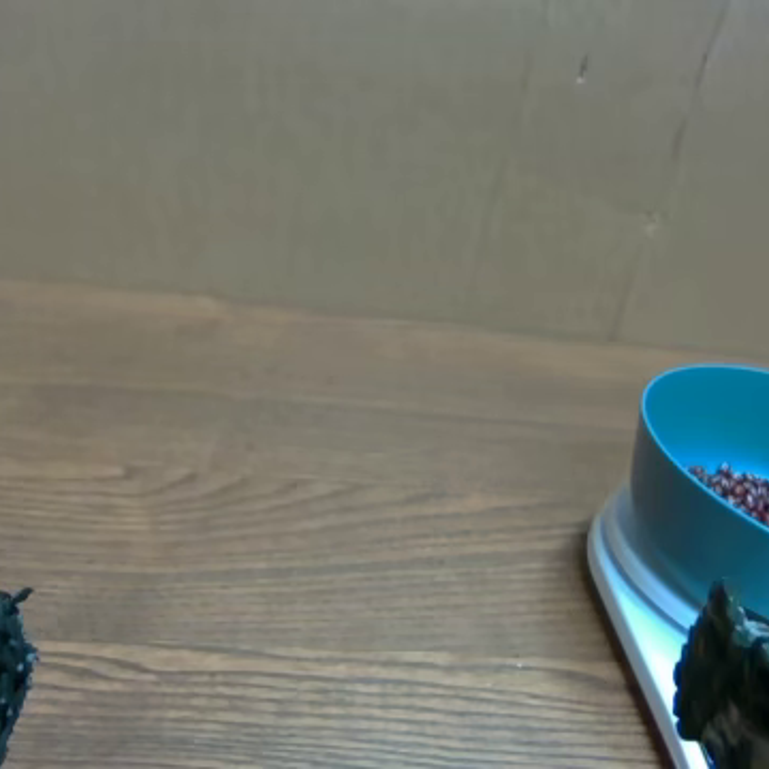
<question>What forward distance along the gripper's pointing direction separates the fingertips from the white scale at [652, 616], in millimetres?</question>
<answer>Approximately 165 millimetres.</answer>
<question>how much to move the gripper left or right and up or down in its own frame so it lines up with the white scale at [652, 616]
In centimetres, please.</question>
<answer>Go 12.9 centimetres right and 15.9 centimetres down.</answer>
